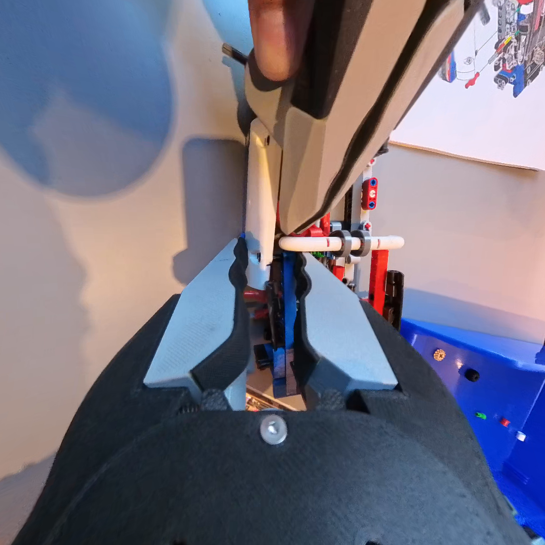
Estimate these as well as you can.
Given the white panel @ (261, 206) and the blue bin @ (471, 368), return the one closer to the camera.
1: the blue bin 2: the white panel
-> 2: the white panel
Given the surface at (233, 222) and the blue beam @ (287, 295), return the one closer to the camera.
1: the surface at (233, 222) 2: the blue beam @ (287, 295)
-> 2: the blue beam @ (287, 295)
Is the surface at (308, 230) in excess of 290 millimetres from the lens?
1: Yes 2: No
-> 2: No
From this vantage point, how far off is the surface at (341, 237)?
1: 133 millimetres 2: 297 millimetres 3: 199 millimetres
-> 1: 133 millimetres
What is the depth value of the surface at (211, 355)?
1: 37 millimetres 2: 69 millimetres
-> 2: 69 millimetres
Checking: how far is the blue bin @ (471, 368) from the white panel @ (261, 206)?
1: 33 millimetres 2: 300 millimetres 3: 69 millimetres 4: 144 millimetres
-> 2: 300 millimetres
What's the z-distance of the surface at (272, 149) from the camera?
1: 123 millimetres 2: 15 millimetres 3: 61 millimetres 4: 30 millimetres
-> 1: 123 millimetres
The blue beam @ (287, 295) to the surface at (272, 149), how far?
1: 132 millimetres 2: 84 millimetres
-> 2: 84 millimetres
